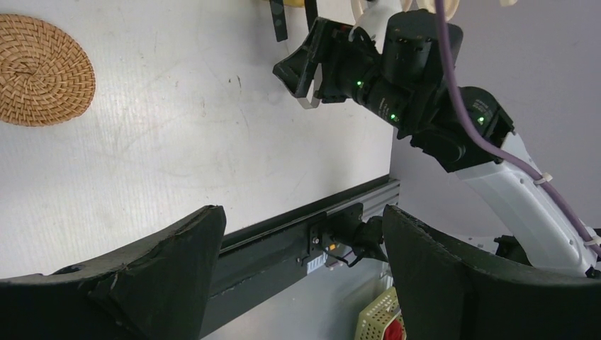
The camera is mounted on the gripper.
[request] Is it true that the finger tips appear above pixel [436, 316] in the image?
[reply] Yes.
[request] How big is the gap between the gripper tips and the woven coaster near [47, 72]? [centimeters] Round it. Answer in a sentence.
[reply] The Euclidean distance from the gripper fingertips to the woven coaster near [47, 72] is 30 centimeters.
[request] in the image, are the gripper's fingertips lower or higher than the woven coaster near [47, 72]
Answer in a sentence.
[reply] In the image, the gripper's fingertips appear lower than the woven coaster near [47, 72].
